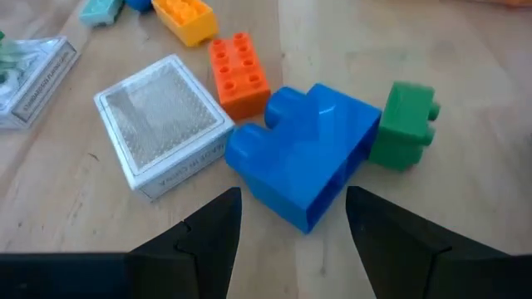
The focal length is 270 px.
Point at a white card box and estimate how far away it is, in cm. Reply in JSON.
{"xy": [162, 124], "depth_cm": 16.3}
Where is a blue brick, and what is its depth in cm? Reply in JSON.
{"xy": [307, 162], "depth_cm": 11.9}
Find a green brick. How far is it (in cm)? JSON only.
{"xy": [404, 124], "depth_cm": 12.2}
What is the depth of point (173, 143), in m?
0.15
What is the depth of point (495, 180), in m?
0.13
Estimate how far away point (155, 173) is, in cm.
14.4
